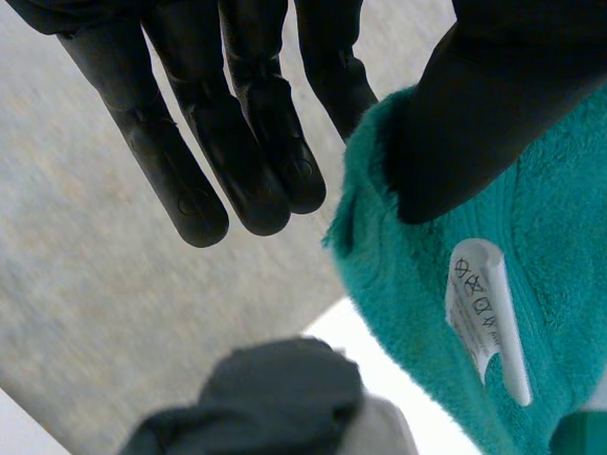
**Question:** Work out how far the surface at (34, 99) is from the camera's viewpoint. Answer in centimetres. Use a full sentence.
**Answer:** From the lens, the surface at (34, 99) is about 62.8 centimetres away.

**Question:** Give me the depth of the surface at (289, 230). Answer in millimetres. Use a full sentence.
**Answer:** In camera coordinates, the surface at (289, 230) has a depth of 760 millimetres.

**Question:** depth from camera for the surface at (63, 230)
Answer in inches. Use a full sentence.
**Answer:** The camera is separated from the surface at (63, 230) by 25.5 inches.

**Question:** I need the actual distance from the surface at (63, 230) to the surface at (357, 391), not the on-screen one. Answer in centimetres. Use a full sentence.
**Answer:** The actual distance between the surface at (63, 230) and the surface at (357, 391) is close to 51.3 centimetres.

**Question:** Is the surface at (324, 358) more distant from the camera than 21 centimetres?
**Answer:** yes

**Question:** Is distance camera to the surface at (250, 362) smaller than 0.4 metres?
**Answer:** no

